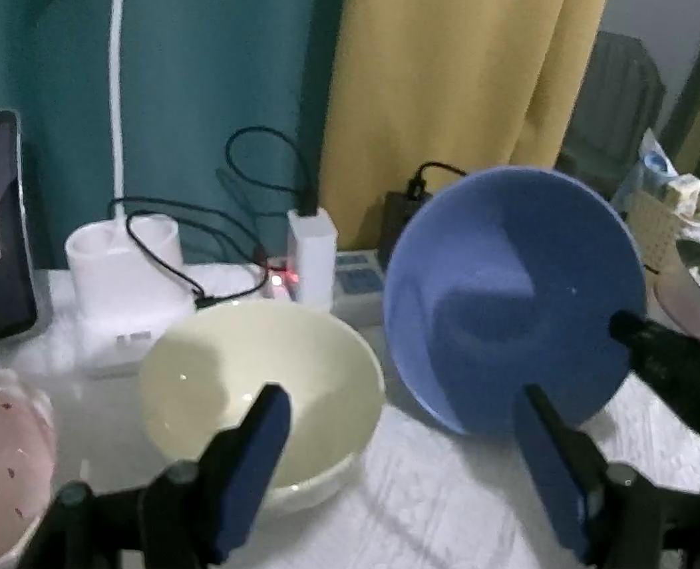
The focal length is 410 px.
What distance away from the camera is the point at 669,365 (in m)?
0.124

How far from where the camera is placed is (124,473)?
19.1 cm

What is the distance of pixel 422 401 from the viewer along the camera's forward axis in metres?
0.230

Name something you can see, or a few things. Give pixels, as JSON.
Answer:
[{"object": "cream bowl", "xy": [260, 374]}]

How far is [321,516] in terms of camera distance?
0.189 m

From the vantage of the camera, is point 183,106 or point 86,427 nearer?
point 86,427

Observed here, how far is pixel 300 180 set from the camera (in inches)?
13.91

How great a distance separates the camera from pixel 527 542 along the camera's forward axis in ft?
0.579

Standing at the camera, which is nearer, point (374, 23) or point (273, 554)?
point (273, 554)

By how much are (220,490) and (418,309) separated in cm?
18.7

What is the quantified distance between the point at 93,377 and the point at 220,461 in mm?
224

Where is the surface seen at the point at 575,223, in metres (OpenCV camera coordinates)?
(0.131, -0.037, 0.211)

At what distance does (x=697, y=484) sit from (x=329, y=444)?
268 millimetres

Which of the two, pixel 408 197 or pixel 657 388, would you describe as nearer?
pixel 657 388

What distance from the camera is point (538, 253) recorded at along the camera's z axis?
236mm

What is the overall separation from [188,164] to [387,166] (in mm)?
160

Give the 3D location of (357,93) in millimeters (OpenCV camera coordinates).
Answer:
(3, -141, 279)

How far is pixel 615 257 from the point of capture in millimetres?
201
